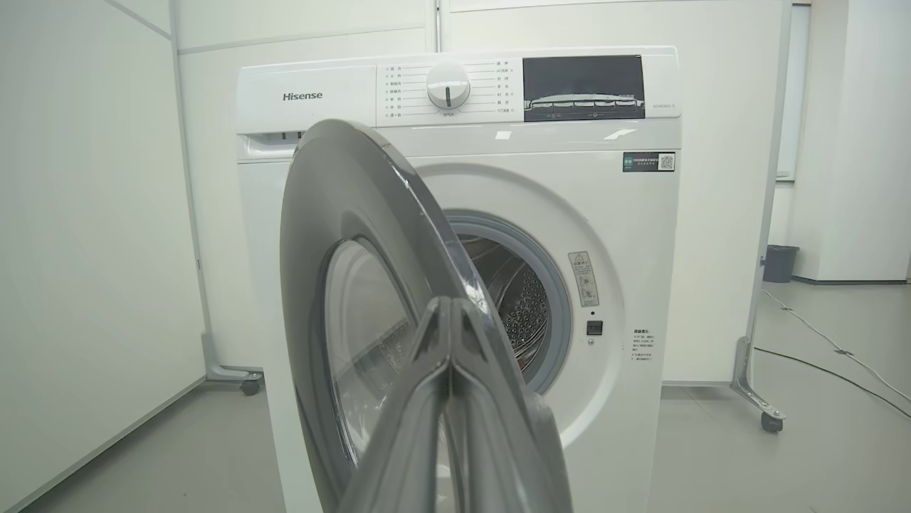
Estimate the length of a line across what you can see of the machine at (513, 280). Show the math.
Physical span ≈ 56.5 cm
Endpoints: (254, 285), (670, 278)
Span in pixels = √((670 - 254)² + (285 - 278)²) = 416 px
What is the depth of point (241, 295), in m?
1.196
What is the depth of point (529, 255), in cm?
46.7
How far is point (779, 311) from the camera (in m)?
1.936
